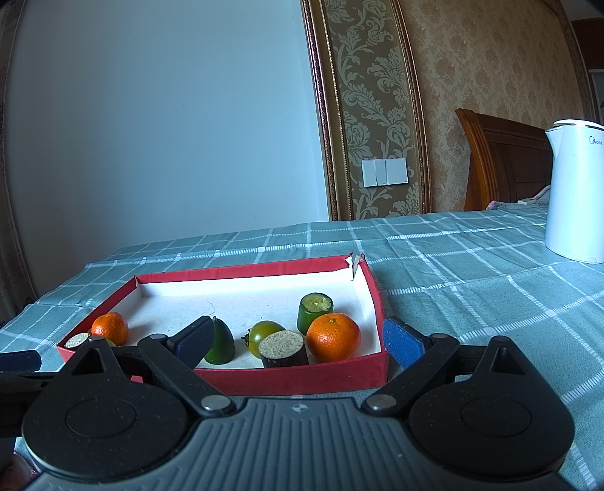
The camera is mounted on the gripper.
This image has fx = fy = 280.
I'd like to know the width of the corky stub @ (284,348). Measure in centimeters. That'd be about 3.3 centimeters.
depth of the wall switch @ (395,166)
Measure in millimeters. Around 895 millimeters.
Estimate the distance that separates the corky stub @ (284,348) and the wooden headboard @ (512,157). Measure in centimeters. Straight line: 134.6 centimeters.
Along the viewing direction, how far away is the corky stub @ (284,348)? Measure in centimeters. It's about 19.3 centimeters away.
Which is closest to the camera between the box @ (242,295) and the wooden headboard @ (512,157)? Looks like the box.
